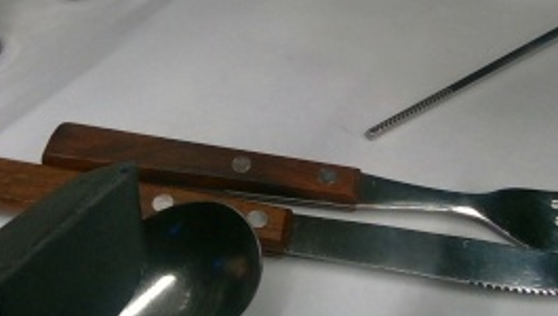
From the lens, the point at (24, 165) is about 13.9 centimeters away.
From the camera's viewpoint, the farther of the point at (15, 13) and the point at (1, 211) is the point at (15, 13).
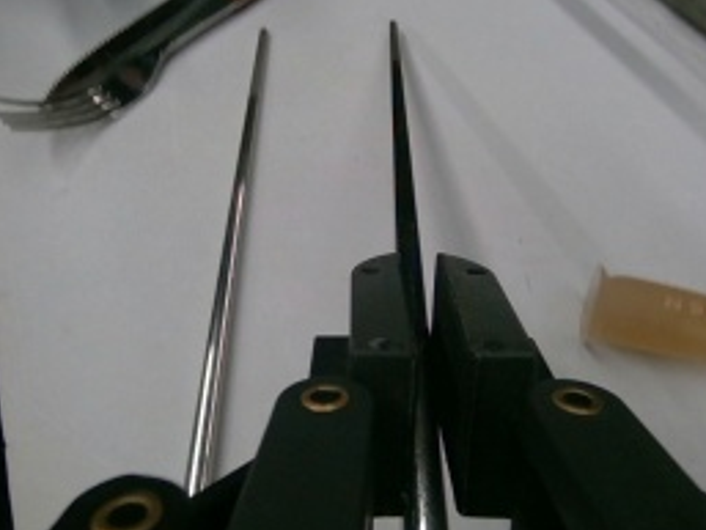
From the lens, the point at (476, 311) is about 8.5 centimeters away.
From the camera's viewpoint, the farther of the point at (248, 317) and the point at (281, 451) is the point at (248, 317).
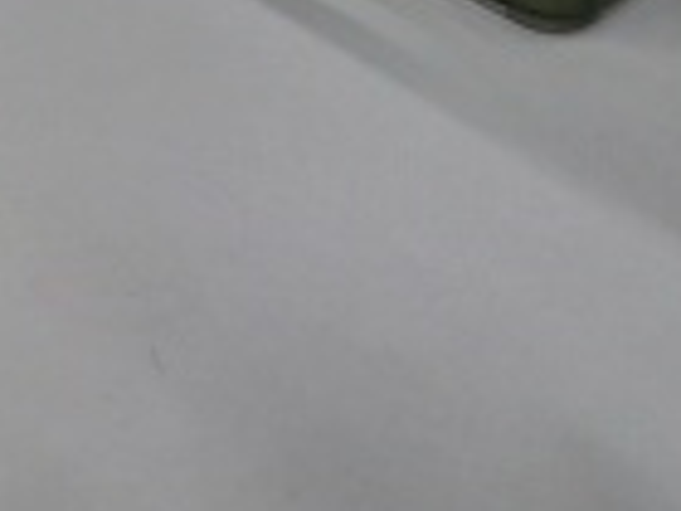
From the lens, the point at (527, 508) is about 14.8 centimeters away.
